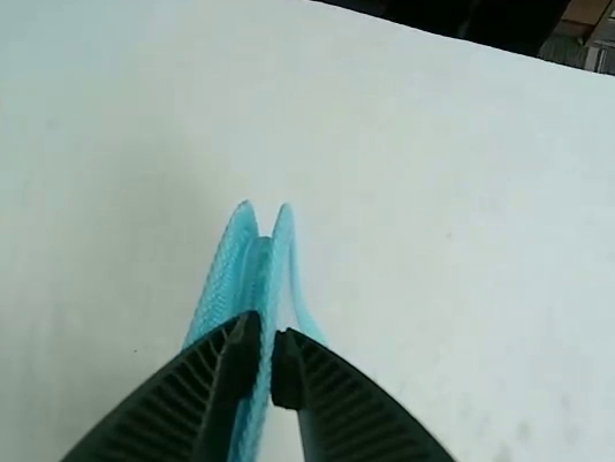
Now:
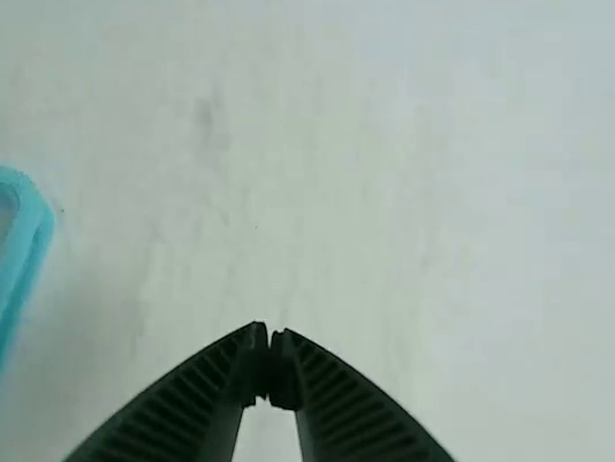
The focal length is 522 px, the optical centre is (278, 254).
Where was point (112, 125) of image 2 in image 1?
hidden
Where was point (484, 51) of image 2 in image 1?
out of view
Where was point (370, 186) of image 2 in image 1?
out of view
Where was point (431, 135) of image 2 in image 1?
out of view
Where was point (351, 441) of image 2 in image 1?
on the gripper
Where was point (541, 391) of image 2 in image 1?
out of view
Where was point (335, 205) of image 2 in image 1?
out of view
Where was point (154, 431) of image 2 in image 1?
on the gripper
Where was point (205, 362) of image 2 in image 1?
on the gripper
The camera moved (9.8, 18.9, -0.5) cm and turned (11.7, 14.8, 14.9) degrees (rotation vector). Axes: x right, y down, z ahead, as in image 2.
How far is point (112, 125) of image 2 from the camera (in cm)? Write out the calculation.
Match in image 1: hidden, so can't triangulate
Depth ≈ 26.5 cm
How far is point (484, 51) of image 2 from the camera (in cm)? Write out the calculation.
Match in image 1: out of view, so can't triangulate
Depth ≈ 30.9 cm
